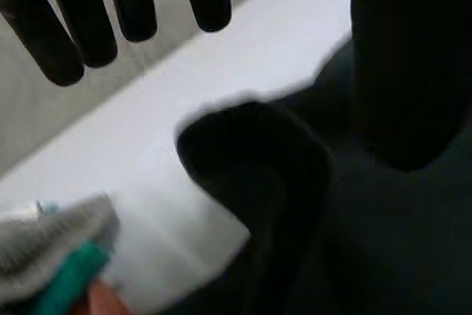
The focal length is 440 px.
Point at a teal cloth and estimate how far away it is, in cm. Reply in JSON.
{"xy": [48, 308], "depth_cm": 20.3}
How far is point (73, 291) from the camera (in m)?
0.215
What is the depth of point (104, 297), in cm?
22.0
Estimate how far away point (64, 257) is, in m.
0.225
